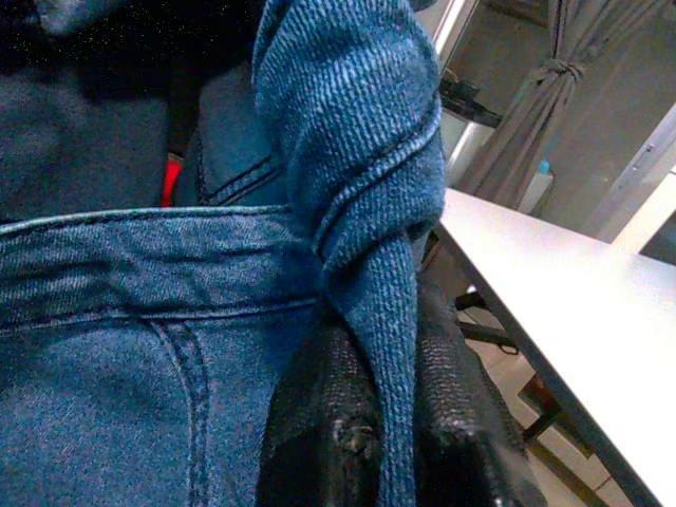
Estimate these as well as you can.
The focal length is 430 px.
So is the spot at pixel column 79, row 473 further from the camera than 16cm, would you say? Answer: Nope
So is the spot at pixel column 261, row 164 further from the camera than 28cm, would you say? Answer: Nope
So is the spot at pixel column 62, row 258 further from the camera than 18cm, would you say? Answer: Nope
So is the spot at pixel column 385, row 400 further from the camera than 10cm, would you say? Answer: Nope
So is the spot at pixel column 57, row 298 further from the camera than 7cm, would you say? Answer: Yep
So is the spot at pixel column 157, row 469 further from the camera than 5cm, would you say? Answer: Yep
